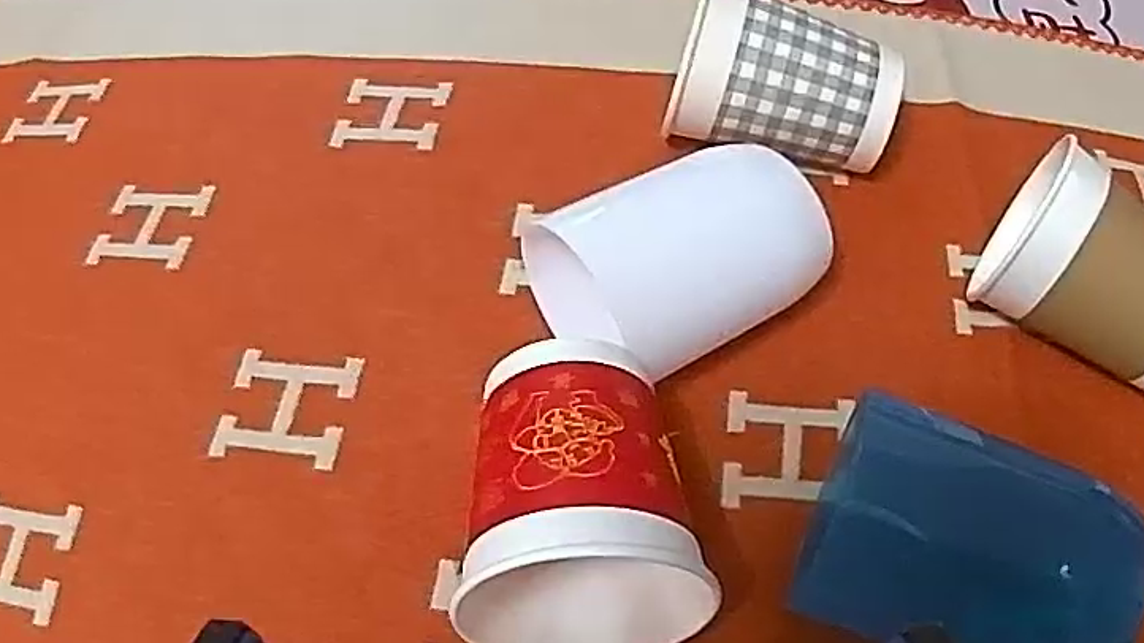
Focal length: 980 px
Input: Please work out how wide the white cup near column 686, row 252 is.
Output: The white cup near column 686, row 252: about 2.6in.
Input: Need the white cup near column 686, row 252's length.
Output: About 4.2in.
Input: Of the blue cup near column 941, row 523 and the white cup near column 686, row 252, which sits deeper in the scene?
Output: That's the white cup.
